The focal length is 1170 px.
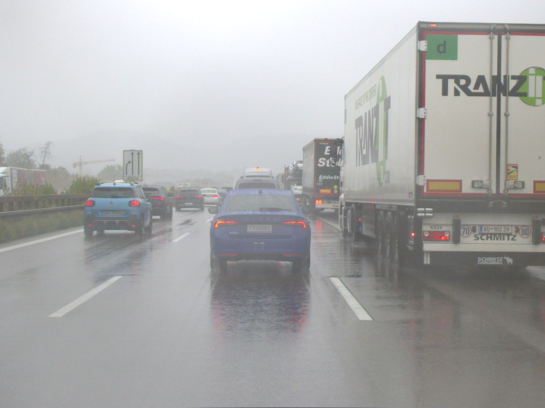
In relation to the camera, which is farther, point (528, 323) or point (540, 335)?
point (528, 323)

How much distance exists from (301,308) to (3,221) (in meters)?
13.5

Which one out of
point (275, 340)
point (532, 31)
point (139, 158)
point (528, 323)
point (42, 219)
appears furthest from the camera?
point (139, 158)

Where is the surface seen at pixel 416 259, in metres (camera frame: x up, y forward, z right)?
(-0.86, 18.08, 2.23)

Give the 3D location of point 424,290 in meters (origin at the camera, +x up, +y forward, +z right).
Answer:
(-1.34, 18.06, 2.35)

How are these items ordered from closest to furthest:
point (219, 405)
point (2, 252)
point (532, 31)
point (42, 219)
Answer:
point (219, 405) → point (532, 31) → point (2, 252) → point (42, 219)

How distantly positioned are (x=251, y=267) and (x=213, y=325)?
115 cm

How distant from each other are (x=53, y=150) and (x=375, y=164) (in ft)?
194

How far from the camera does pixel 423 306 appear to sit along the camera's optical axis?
59.0 ft

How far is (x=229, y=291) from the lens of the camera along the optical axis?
1937 cm

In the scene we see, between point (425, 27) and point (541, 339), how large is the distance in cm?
750

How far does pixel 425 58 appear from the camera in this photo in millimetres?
17997

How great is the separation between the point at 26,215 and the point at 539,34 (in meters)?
20.1

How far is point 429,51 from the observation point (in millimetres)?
18008

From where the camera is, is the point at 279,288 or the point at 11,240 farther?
the point at 11,240

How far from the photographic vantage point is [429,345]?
18.0 meters

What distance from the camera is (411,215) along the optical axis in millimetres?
20332

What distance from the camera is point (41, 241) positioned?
30.7 metres

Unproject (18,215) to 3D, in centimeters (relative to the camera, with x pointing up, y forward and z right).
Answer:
(-32, 3351, -728)

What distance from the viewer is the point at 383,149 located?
1818 centimetres

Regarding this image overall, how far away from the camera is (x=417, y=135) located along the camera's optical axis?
1806cm

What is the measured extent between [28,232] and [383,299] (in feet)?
56.1

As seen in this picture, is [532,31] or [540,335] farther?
[532,31]
